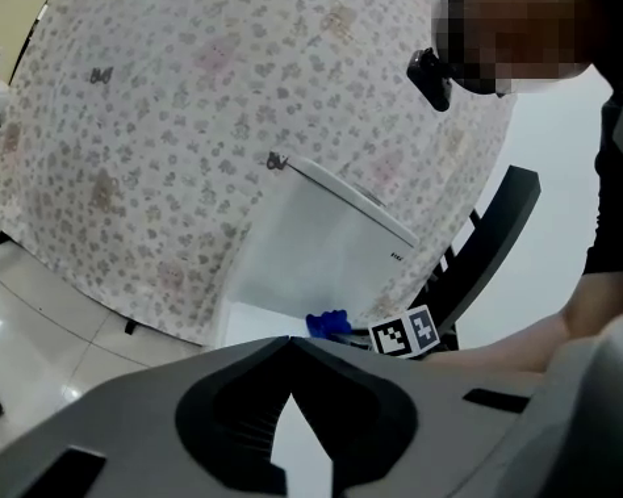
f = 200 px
what's the real distance the cloth at pixel [327, 323] to pixel [208, 193]
1) 0.092 meters
2) 0.443 meters
3) 0.202 meters
2
Does the gap between the lens and the cloth at pixel [327, 323] exceed 0.2 meters?
1) Yes
2) No
1
Report the point-to-point distance between pixel [196, 105] and pixel [174, 124].
1) 0.075 meters
2) 0.168 meters
3) 0.251 meters
4) 0.112 meters
1
Would pixel [174, 124] be more than 0.2 meters from the camera in this shot?
1) No
2) Yes
2
Pixel [174, 143] to pixel [166, 323], how far?
1) 0.589 meters
2) 1.125 meters
3) 0.309 meters
1
Depth reading at pixel [174, 143]?
1) 0.651 meters
2) 0.398 meters
2
Estimate depth: pixel [208, 193].
1) 0.687 meters
2) 0.478 meters
3) 0.332 meters
4) 0.987 meters
2
I need to know which of pixel [339, 296] and pixel [166, 323] is farther from the camera.
1) pixel [166, 323]
2) pixel [339, 296]
1
